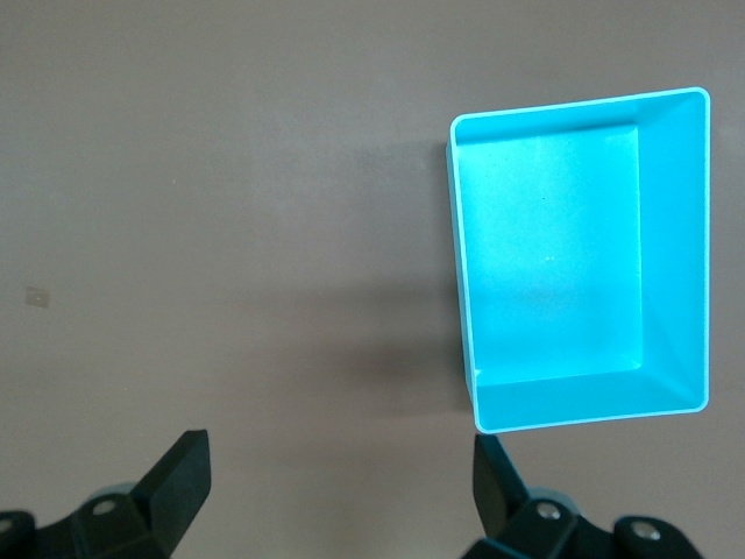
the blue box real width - 24.4 cm
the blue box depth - 52.5 cm
